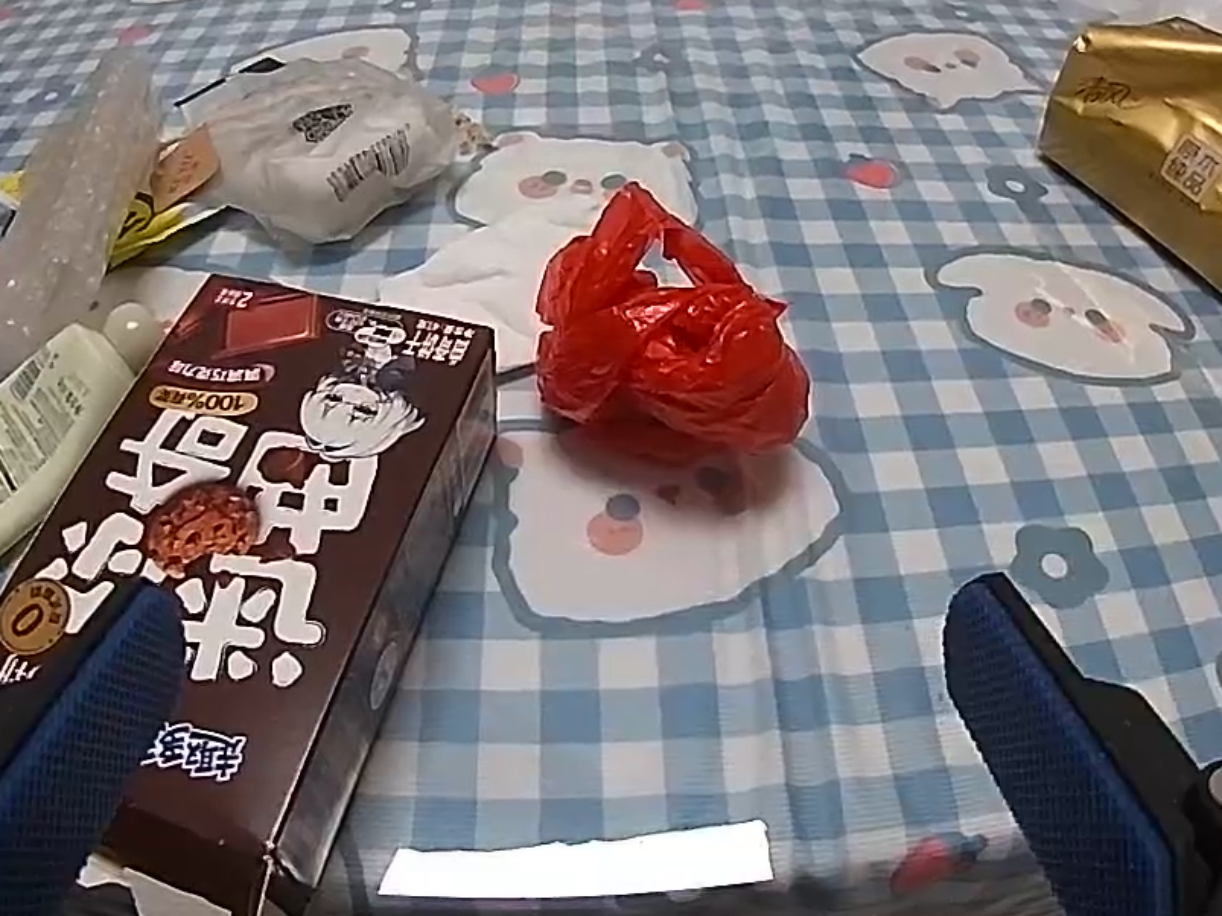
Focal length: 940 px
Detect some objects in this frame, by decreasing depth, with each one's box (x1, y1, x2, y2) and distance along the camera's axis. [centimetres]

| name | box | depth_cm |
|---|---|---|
| white plastic bag | [195, 59, 460, 243] | 33.8 |
| red plastic bag | [537, 183, 810, 463] | 23.5 |

